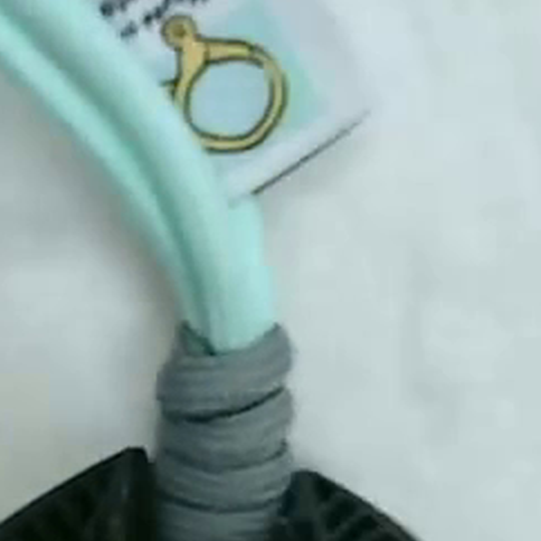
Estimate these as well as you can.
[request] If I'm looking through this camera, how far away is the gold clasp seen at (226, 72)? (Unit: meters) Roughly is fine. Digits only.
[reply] 0.13
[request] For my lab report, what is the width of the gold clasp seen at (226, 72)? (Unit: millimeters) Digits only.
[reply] 13
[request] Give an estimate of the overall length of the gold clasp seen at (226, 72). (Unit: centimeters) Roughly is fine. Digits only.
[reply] 2
